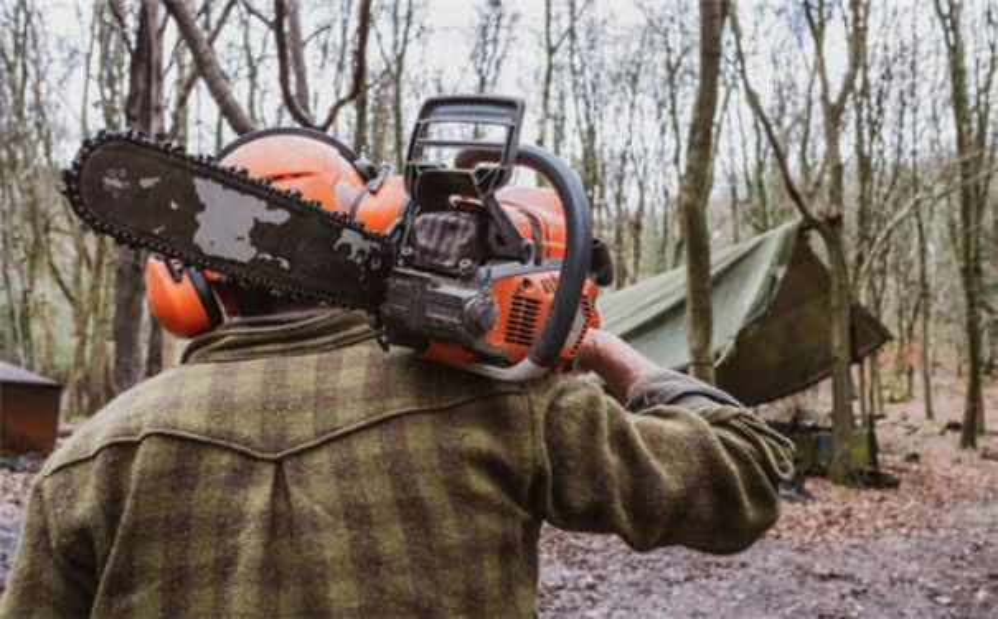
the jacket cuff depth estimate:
4.8 feet.
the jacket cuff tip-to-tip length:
0.4 feet.
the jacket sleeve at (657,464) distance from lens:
4.3 feet.
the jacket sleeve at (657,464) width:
0.6 feet.
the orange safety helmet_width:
0.6 feet.
